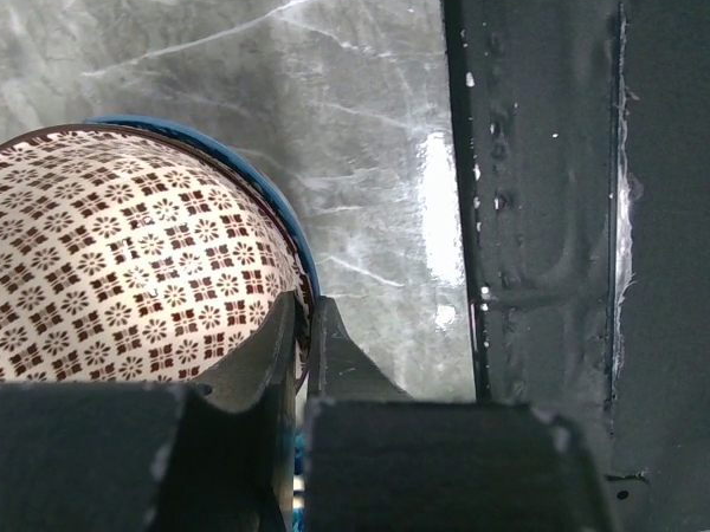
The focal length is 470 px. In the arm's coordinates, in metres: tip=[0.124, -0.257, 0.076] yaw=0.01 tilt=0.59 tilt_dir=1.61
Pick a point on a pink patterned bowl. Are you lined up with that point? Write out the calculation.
Pink patterned bowl: at (116, 257)
Spot straight below the gripper: (320, 248)
Gap right in the image ~ -0.079 m
Gap up in the image ~ 0.005 m
Image right, in the arm's axes = (cos(yaw), sin(yaw)) = (cos(0.01), sin(0.01)) = (1.000, 0.010)
Image up, in the arm's axes = (-sin(yaw), cos(yaw)) = (-0.010, 1.000)
Move = gap right * image right + gap up * image up = -0.079 * (1.000, 0.010) + 0.005 * (-0.010, 1.000) = (-0.079, 0.004) m
Goal = tip + move = (0.124, -0.257) + (-0.079, 0.004) = (0.045, -0.253) m
Distance to move = sqrt((-0.079)**2 + 0.004**2) = 0.079 m
Lined up (within 0.02 m)? 0.079 >= 0.02, so no
